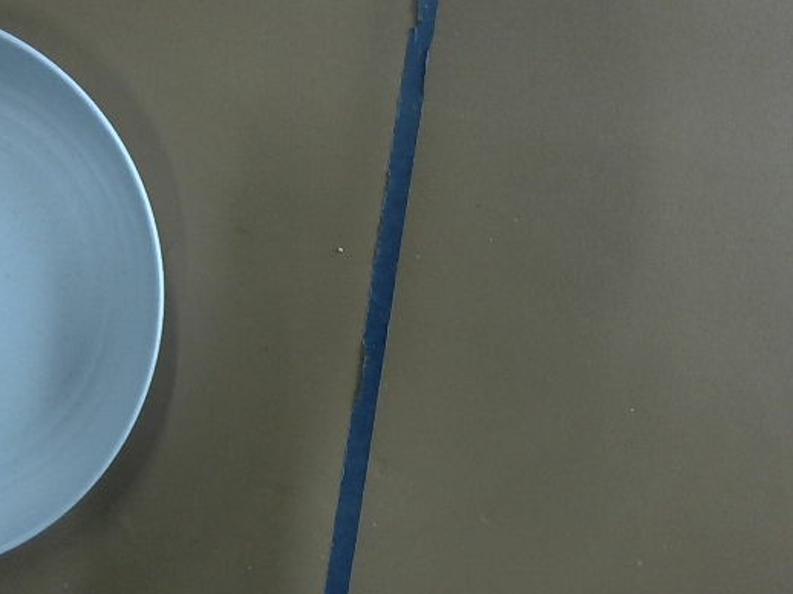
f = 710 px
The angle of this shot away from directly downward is 6°.
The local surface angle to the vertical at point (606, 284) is 90°.
